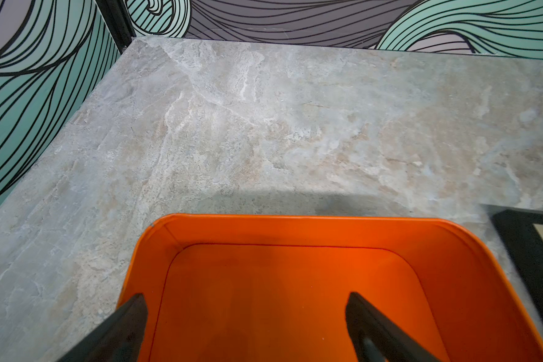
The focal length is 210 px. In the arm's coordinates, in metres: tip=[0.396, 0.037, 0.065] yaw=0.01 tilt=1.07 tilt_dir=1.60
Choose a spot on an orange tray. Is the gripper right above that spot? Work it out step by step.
Orange tray: at (246, 284)
Spot straight below the gripper: (246, 314)
Error right in the picture ≈ 0.000 m
Error up in the picture ≈ 0.017 m
Picture right, in the arm's axes = (cos(yaw), sin(yaw)) = (cos(0.01), sin(0.01)) = (1.000, 0.010)
Picture up, in the arm's axes = (-sin(yaw), cos(yaw)) = (-0.010, 1.000)
Move = error right × picture right + error up × picture up = 0.000 × (1.000, 0.010) + 0.017 × (-0.010, 1.000) = (0.000, 0.017) m
Goal = tip + move = (0.396, 0.037) + (0.000, 0.017) = (0.396, 0.054) m
Length of the move = √(0.000² + 0.017²) = 0.017 m
Lined up (within 0.02 m)? 0.017 < 0.02, so yes
